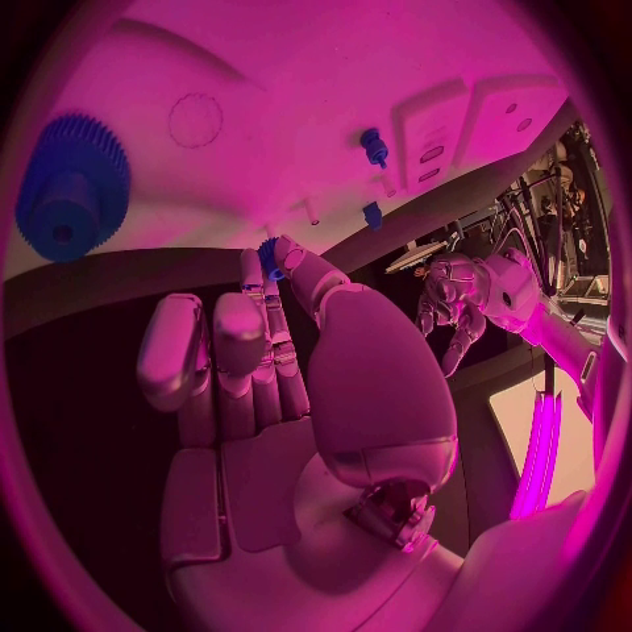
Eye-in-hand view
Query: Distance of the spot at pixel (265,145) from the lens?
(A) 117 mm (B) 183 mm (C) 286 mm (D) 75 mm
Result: (D)
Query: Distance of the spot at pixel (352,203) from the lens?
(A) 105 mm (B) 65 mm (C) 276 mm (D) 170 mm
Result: (D)
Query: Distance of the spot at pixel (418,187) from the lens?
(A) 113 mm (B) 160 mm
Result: (B)
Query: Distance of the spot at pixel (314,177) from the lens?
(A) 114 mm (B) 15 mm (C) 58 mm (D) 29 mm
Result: (A)
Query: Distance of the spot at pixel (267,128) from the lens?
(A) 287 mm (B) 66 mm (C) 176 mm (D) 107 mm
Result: (B)
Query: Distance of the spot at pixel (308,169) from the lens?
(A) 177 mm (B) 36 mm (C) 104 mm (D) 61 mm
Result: (C)
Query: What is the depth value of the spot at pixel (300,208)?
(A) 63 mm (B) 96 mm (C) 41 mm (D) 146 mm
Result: (D)
